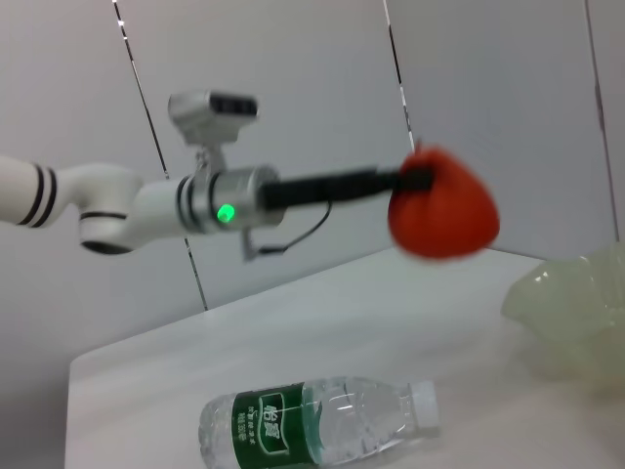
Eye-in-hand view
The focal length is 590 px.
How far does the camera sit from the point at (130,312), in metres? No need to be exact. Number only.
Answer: 0.87
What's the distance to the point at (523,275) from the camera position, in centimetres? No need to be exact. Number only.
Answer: 74
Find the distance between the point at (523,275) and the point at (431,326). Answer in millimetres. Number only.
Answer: 166
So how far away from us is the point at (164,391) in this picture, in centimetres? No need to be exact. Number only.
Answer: 65
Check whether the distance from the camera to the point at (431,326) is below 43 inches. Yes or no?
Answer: Yes
